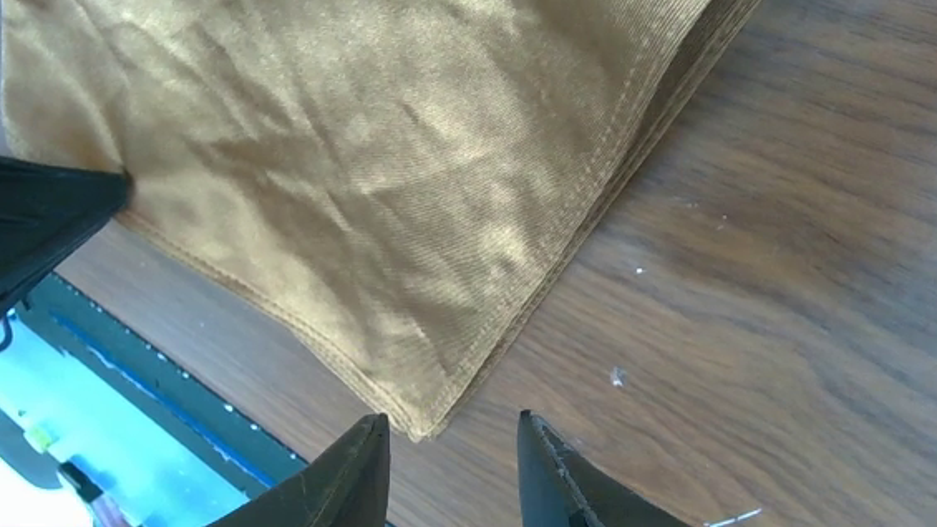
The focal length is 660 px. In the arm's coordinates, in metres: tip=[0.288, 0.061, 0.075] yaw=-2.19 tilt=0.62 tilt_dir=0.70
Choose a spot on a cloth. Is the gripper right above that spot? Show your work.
Cloth: at (375, 135)
Where the gripper would land: (582, 283)
Offset right in the picture ≈ -0.073 m
Offset up in the picture ≈ 0.028 m
Picture right, in the arm's axes = (cos(yaw), sin(yaw)) = (cos(-2.19), sin(-2.19)) = (-0.580, -0.814)
Picture up, in the arm's axes = (-sin(yaw), cos(yaw)) = (0.814, -0.580)
Move = offset right × picture right + offset up × picture up = -0.073 × (-0.580, -0.814) + 0.028 × (0.814, -0.580) = (0.065, 0.043) m
New position = tip + move = (0.288, 0.061) + (0.065, 0.043) = (0.353, 0.104) m
Distance to move = √(0.065² + 0.043²) = 0.078 m
Lined up (within 0.02 m)? 0.078 ≥ 0.02, so no
